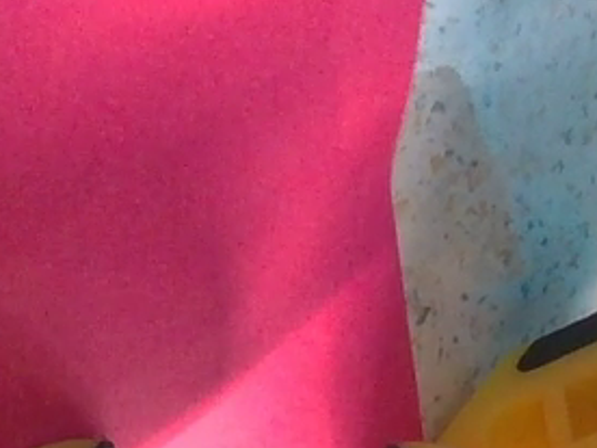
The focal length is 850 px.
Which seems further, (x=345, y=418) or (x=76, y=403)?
(x=345, y=418)

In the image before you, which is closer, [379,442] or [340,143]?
[340,143]

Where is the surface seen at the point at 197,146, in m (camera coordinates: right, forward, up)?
(-0.011, 0.091, 0.009)

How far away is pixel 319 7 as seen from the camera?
0.327ft

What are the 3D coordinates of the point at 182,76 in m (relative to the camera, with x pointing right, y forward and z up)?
(-0.012, 0.088, 0.016)

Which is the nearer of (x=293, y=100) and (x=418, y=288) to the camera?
(x=293, y=100)

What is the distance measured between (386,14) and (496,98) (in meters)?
0.029

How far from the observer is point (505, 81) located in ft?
0.428

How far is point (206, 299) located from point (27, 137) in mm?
30

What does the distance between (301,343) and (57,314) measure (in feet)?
0.122

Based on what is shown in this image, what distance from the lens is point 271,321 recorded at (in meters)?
0.106

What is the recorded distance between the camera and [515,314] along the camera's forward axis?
0.147m

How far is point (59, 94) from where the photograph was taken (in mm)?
79

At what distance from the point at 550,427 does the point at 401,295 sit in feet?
0.093

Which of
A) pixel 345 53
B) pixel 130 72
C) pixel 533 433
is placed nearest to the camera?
pixel 130 72

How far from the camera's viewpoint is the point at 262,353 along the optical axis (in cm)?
10.6

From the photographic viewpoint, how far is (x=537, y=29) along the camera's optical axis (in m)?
0.134

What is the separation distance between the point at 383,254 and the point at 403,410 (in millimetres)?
26

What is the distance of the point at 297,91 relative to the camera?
0.100 m

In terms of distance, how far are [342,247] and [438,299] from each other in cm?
2.6

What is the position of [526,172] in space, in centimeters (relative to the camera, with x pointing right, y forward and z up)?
(3.7, 14.0, 0.9)

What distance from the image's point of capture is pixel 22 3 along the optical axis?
74mm

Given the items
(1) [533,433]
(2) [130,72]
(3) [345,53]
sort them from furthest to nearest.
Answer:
(1) [533,433], (3) [345,53], (2) [130,72]
